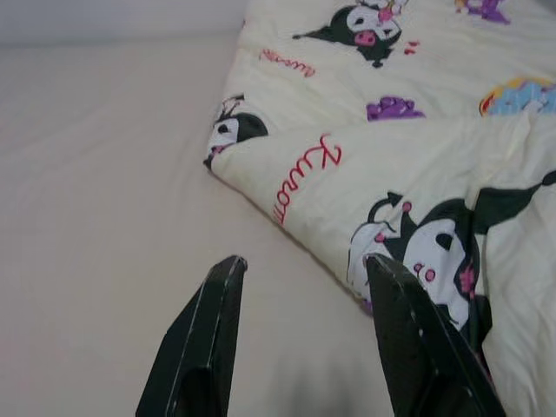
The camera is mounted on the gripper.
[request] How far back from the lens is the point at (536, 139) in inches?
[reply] ~14 in
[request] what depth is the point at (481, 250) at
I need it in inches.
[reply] ~12 in
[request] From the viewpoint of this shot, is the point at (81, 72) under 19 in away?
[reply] No
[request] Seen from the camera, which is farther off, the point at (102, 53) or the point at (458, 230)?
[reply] The point at (102, 53)
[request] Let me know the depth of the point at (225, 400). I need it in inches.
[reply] ~3 in
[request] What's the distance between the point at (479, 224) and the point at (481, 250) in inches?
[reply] ~1 in
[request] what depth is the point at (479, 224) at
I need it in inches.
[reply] ~13 in
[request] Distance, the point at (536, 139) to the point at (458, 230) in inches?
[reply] ~5 in
